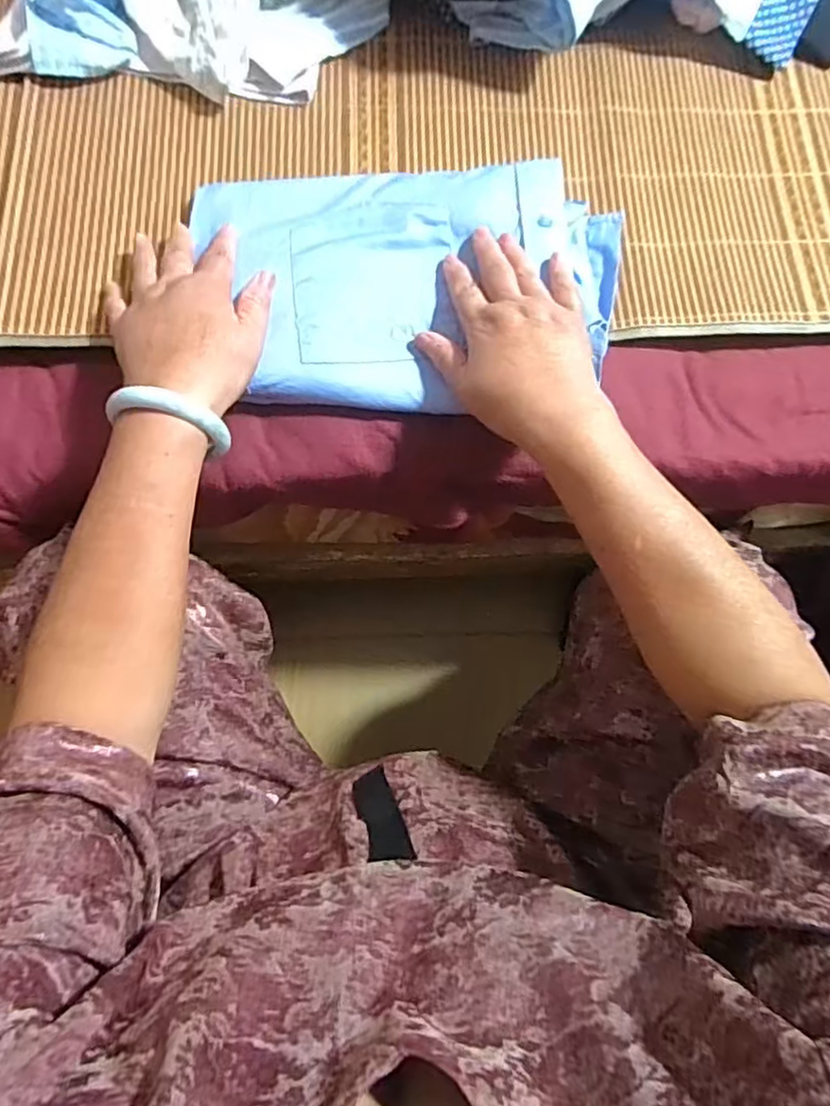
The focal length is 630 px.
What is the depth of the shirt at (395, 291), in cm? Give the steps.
Edges: (194, 256), (622, 227)
True span ≈ 32.1 cm
Span in pixels = sqrt((622 - 194)^2 + (256 - 227)^2) = 429 px
Depth = focal length * true span / span in pixels = 630 * 32.1 / 429 = 47.1 cm
